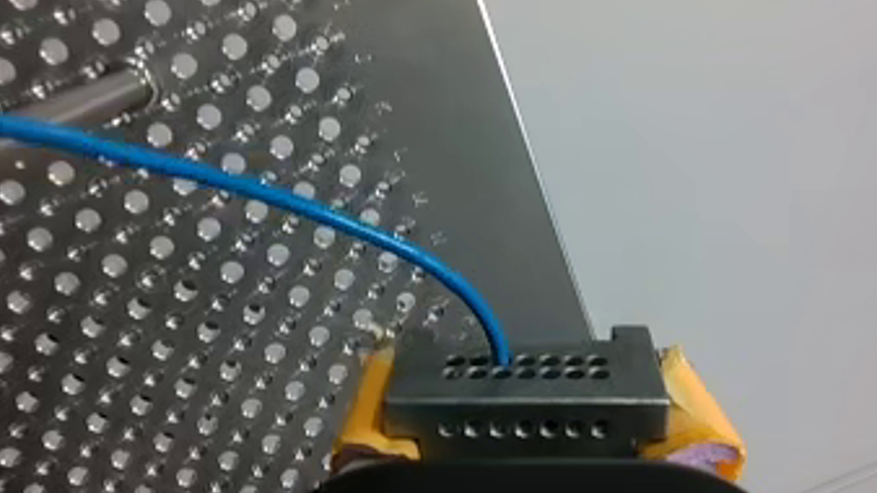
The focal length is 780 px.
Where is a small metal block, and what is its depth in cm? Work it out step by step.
Position in the image: (574, 403)
Edge pixels: (387, 395), (665, 391)
Size in the image = √((665 − 387)² + (395 − 391)²) = 278 px
Actual size ≈ 4.0 cm
Distance from the camera = focal length × actual size ÷ size in the image = 780 × 4.0 ÷ 278 = 11.2 cm
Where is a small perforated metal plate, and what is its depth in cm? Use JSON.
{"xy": [169, 310], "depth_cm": 32.5}
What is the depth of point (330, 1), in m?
0.29
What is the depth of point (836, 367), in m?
1.15
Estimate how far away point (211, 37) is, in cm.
29.2
